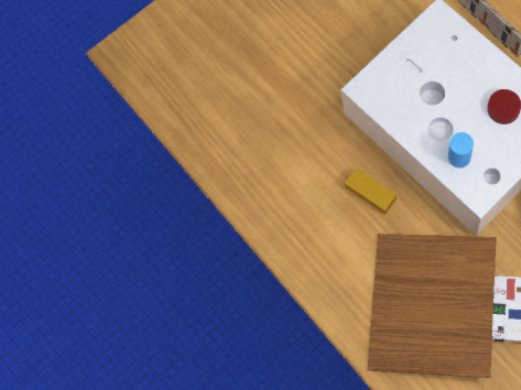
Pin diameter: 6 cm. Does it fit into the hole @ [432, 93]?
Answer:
no
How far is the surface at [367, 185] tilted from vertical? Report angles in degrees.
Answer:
90
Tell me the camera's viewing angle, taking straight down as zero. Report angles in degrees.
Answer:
18
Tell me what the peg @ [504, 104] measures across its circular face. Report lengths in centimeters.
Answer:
4
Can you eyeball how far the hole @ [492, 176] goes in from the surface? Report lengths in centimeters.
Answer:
2
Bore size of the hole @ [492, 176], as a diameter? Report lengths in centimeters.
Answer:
2
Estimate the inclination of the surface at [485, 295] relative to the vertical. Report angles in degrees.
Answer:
79
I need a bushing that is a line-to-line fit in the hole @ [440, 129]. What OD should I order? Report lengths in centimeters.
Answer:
3
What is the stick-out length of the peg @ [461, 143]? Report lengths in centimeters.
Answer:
5
